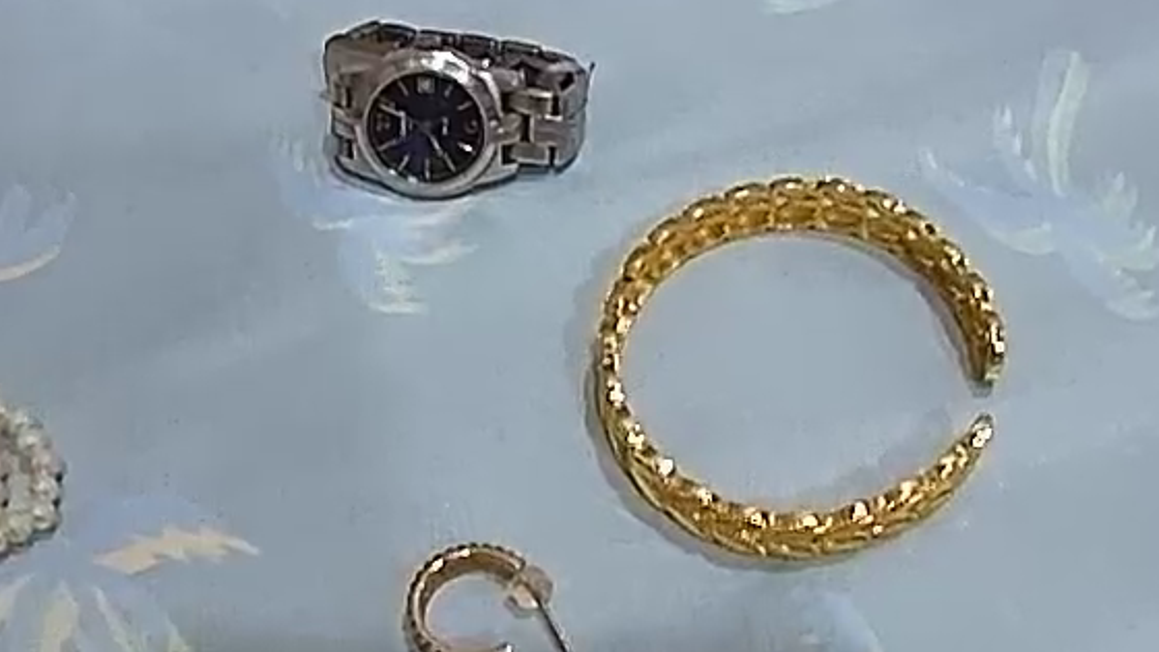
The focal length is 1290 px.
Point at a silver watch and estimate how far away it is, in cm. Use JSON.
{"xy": [425, 110], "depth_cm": 19.4}
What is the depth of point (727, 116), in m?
0.21
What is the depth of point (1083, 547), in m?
0.16
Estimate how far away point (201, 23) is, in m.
0.23
